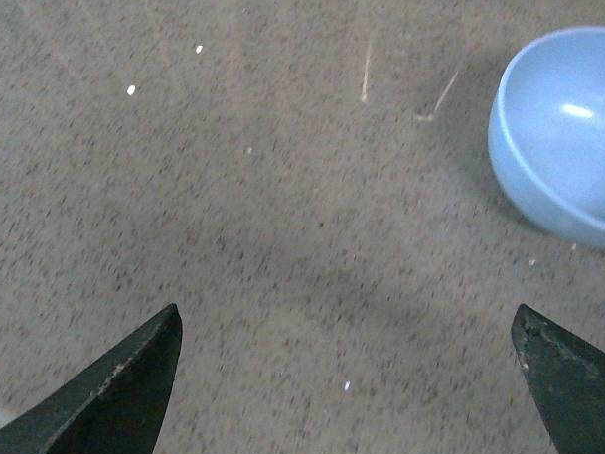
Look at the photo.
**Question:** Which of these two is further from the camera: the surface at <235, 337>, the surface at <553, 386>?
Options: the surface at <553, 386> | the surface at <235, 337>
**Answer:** the surface at <235, 337>

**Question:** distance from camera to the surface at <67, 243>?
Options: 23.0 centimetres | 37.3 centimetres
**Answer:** 23.0 centimetres

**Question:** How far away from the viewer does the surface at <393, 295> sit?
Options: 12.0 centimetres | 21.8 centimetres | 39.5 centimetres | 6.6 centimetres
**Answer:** 21.8 centimetres

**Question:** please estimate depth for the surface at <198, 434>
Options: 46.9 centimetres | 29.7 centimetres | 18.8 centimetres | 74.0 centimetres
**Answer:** 18.8 centimetres

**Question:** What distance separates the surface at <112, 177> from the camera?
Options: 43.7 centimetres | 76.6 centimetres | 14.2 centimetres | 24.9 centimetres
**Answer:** 24.9 centimetres

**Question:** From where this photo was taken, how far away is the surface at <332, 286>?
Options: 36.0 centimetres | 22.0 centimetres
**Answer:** 22.0 centimetres

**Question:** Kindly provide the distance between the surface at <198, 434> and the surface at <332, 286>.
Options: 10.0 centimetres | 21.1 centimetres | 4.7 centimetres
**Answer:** 10.0 centimetres

